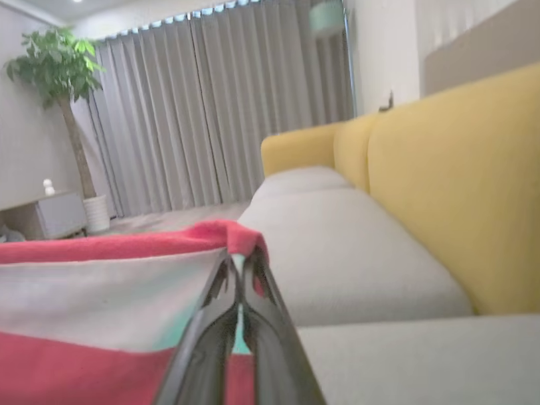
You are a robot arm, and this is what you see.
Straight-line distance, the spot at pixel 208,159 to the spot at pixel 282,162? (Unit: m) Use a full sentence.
In the real scene, the spot at pixel 208,159 and the spot at pixel 282,162 are separated by 1.20 meters, point to point.
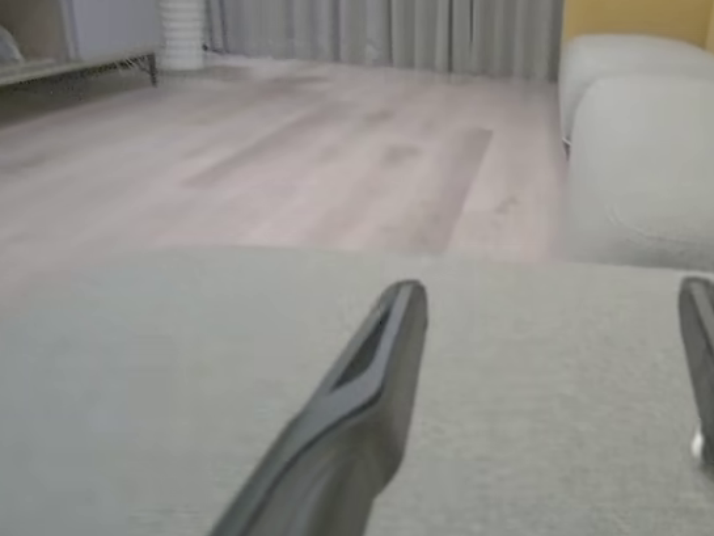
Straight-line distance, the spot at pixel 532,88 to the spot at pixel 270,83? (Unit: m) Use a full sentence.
In the real scene, the spot at pixel 532,88 and the spot at pixel 270,83 are separated by 1.28 meters, point to point.
